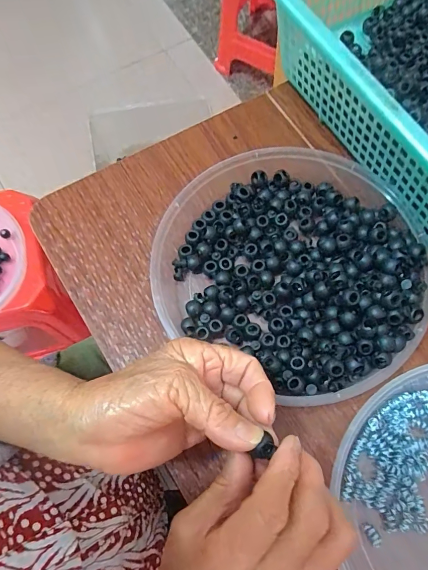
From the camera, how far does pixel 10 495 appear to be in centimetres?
22.8

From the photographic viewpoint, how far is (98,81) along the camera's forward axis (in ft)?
4.571

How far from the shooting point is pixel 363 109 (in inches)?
13.74

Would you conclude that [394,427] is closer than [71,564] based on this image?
No

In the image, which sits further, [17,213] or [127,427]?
[17,213]

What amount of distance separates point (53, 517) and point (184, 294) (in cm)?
21.1

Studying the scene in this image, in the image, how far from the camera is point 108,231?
0.388 m

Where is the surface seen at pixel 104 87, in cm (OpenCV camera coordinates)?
(-33.8, -60.0, 137.1)

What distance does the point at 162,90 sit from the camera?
1307mm

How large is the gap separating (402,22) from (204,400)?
0.513 metres

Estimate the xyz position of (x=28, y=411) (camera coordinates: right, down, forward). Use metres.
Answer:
(-0.107, 0.077, 0.216)

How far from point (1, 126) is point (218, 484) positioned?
167.6 cm

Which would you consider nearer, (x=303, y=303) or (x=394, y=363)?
(x=394, y=363)

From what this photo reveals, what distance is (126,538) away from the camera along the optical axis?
27.0 cm

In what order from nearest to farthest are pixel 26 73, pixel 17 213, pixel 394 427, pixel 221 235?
pixel 394 427, pixel 221 235, pixel 17 213, pixel 26 73

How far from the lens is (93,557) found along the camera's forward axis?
248mm

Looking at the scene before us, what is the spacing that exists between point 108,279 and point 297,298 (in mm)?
176

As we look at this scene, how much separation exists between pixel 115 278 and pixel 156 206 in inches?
3.41

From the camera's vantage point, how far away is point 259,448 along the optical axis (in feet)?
0.618

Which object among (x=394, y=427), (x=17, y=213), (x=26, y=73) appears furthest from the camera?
(x=26, y=73)

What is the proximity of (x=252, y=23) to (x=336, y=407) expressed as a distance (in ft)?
4.880

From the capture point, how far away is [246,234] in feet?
1.164

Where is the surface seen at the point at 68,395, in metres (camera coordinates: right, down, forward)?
(-0.081, 0.065, 0.207)
